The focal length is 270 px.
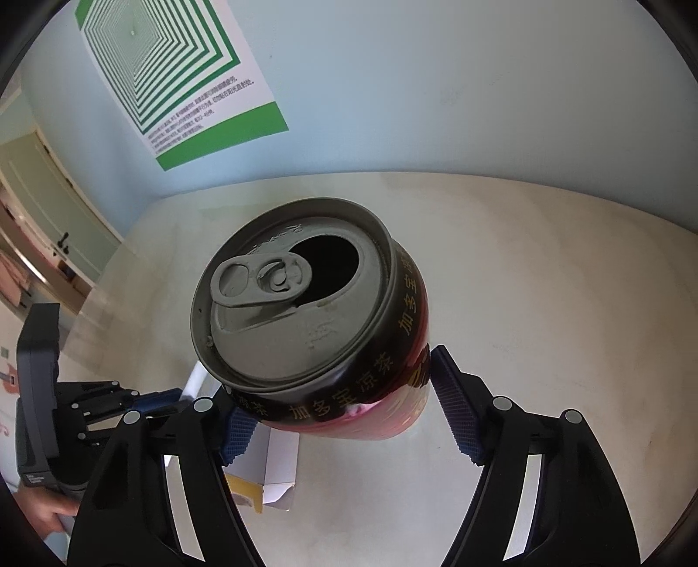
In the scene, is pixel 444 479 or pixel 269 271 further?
pixel 444 479

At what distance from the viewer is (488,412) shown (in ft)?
0.222

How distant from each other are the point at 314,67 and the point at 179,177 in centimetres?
50.2

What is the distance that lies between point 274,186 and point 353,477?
397 mm

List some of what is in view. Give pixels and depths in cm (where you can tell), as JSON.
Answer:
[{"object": "white box", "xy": [279, 458], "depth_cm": 16.3}, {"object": "green-and-white striped poster", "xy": [175, 70]}, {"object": "table", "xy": [545, 262], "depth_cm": 18.5}, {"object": "red drink can", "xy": [314, 319]}]

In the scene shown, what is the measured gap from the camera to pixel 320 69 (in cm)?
22.9

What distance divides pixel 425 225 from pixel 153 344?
1.209 feet

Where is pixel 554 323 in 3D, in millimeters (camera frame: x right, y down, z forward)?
(151, 30, 157)

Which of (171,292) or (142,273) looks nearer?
(171,292)

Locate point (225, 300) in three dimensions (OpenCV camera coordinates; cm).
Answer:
(-3.2, 0.4, 6.2)

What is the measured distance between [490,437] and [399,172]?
31.3 cm

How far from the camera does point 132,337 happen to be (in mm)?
309

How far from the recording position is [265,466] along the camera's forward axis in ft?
0.526

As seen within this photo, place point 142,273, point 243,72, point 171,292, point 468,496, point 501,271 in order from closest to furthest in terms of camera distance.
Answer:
point 468,496 → point 501,271 → point 243,72 → point 171,292 → point 142,273

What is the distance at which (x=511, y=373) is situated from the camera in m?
0.152

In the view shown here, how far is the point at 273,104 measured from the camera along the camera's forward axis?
0.291m

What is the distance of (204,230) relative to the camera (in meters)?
0.392

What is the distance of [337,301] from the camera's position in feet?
0.198
